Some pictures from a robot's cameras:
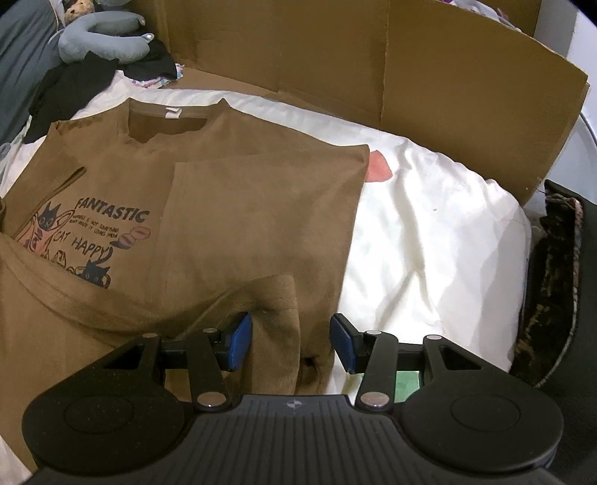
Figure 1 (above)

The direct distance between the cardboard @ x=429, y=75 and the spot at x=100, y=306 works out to 40 cm.
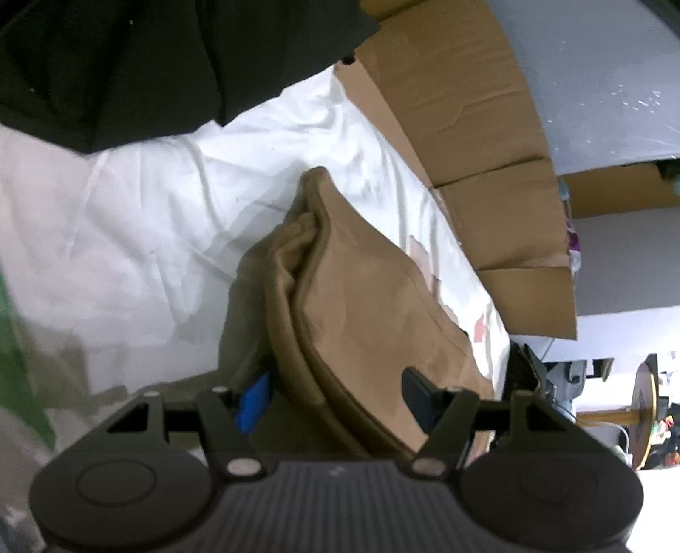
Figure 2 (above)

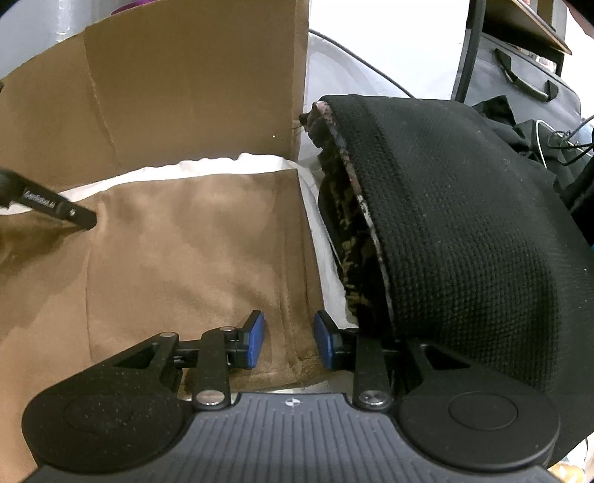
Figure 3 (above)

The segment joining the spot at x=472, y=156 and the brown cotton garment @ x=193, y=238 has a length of 20 cm.
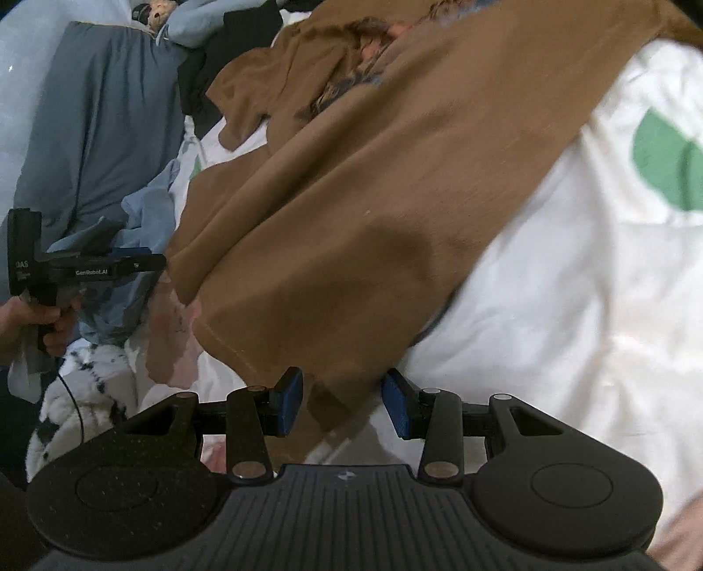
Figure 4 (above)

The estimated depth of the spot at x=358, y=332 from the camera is 16 cm.
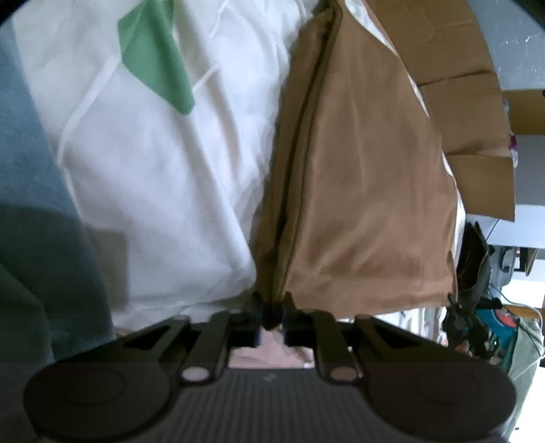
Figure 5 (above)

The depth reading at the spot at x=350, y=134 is 20 cm.
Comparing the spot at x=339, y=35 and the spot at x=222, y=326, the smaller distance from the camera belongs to the spot at x=222, y=326.
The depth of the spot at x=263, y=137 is 16 cm.
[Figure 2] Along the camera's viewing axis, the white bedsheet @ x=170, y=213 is 15 cm out.
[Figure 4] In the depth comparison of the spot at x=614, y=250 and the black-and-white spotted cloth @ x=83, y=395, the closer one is the spot at x=614, y=250.
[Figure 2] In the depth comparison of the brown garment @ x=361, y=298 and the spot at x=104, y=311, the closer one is the spot at x=104, y=311.
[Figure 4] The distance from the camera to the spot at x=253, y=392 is 9 cm.
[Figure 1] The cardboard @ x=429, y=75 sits 24 cm from the camera.
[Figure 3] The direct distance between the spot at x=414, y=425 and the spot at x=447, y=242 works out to 7 cm.
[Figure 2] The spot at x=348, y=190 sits 28 cm from the camera.
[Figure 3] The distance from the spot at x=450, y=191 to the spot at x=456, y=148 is 4 cm.
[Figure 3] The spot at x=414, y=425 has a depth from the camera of 4 cm.
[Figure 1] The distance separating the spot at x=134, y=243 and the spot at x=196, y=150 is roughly 13 cm.
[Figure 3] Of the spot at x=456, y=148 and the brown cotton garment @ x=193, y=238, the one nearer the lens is the spot at x=456, y=148.
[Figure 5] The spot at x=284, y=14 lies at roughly 17 cm from the camera.
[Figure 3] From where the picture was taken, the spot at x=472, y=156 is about 11 cm away.
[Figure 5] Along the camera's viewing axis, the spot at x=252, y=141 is 16 cm out.
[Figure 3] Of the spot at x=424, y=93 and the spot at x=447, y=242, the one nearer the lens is the spot at x=447, y=242.
